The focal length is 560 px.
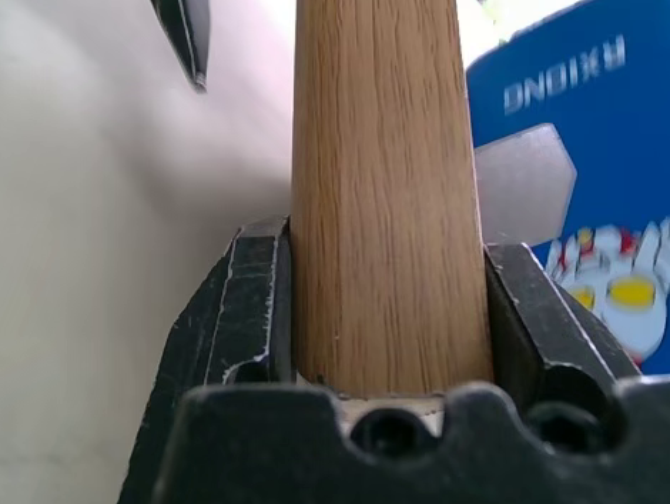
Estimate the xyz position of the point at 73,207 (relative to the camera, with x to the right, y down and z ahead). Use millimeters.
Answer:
(-77, -13, 164)

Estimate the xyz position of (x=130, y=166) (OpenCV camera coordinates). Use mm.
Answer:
(-69, -29, 188)

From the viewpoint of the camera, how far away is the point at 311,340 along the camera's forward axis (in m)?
0.084

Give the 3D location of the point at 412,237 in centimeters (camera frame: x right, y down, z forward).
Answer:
(1.2, -0.2, 8.7)

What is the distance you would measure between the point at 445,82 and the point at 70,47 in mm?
144

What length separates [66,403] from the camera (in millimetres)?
142

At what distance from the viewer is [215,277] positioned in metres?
0.082

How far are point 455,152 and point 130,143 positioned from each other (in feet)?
0.445

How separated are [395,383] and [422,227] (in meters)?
0.024

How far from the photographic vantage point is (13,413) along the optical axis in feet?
0.431

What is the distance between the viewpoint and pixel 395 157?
92mm

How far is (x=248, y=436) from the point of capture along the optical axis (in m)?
0.060

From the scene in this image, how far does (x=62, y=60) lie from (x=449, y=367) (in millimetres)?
164

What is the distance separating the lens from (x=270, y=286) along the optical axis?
0.079 m

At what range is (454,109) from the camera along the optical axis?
94 millimetres

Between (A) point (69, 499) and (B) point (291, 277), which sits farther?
(A) point (69, 499)

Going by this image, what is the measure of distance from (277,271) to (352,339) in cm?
1.5

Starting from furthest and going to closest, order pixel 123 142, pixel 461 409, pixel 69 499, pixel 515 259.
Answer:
pixel 123 142, pixel 69 499, pixel 515 259, pixel 461 409

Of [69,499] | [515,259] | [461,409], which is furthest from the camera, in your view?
[69,499]

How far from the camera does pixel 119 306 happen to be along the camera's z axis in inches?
6.50

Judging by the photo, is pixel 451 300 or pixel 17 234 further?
pixel 17 234

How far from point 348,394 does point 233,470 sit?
0.088ft

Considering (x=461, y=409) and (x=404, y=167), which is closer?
(x=461, y=409)
